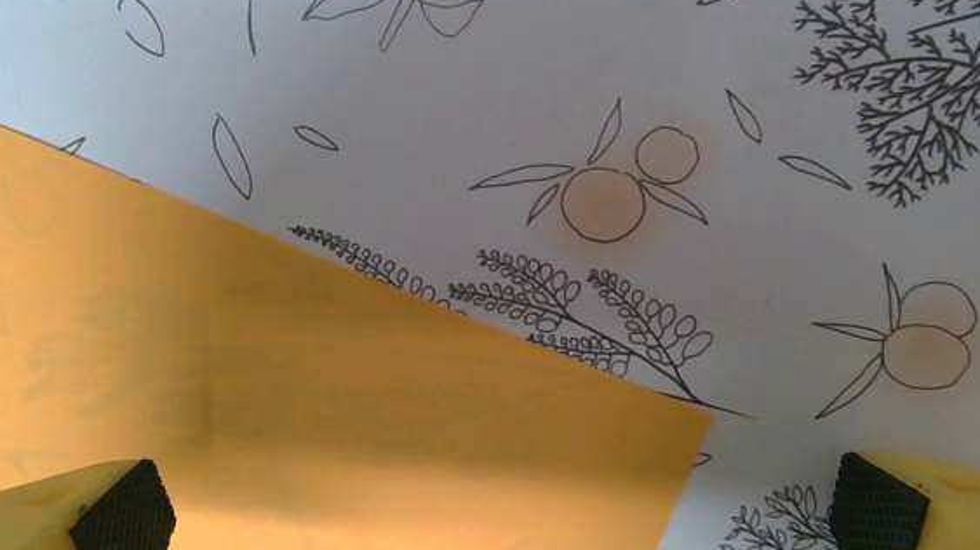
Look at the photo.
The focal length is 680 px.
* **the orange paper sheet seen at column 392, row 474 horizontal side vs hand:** left
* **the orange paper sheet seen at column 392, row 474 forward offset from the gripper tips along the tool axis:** 0.008 m
